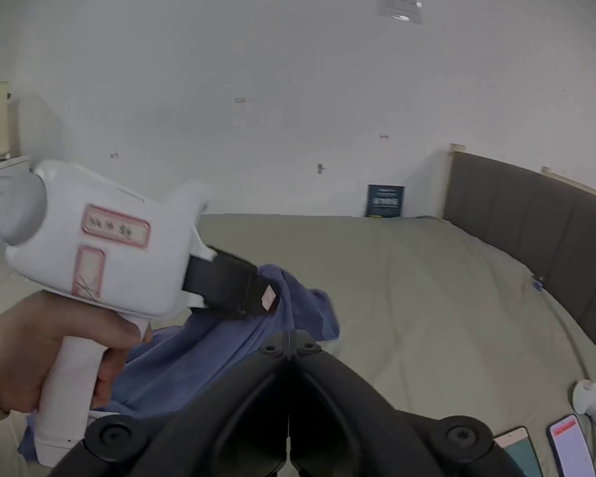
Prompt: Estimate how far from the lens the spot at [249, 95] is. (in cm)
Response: Around 89.8 cm.

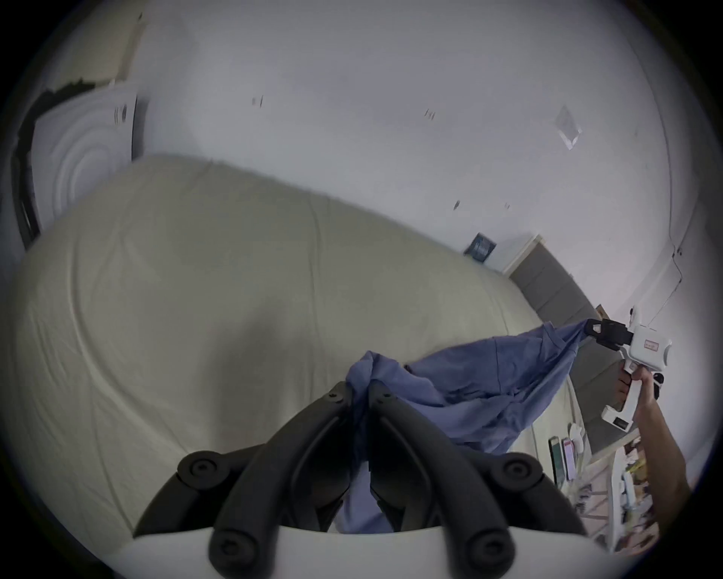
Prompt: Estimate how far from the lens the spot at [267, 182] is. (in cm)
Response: Around 79.3 cm.

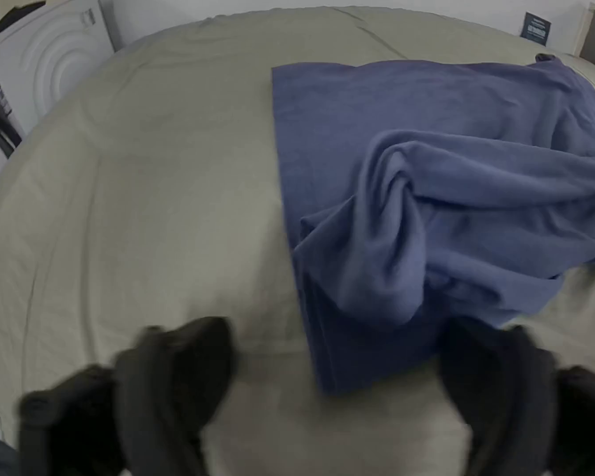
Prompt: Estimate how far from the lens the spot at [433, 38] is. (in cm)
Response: Around 30.9 cm.

